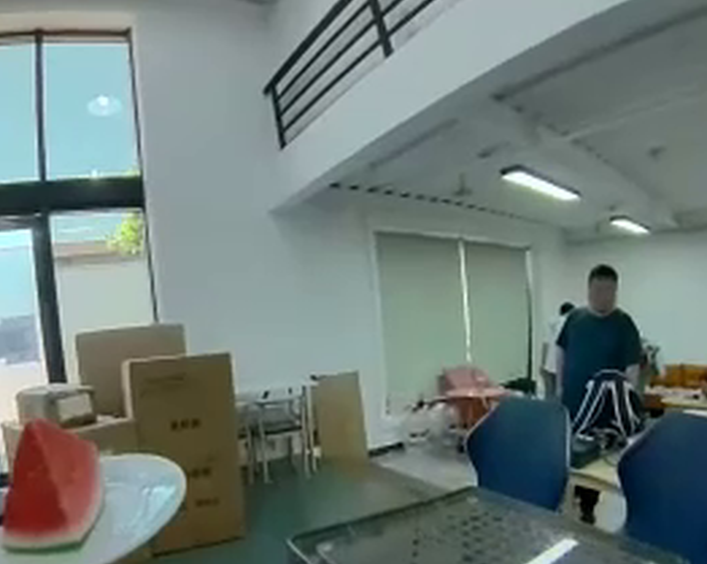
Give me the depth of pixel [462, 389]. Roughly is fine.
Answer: 507 cm.
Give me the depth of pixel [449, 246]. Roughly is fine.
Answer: 593 cm.
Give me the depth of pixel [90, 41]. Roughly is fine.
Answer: 367 cm.
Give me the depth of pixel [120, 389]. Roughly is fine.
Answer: 225 cm.
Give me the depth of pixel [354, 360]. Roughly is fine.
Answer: 458 cm.
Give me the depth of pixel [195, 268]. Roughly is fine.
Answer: 367 cm.
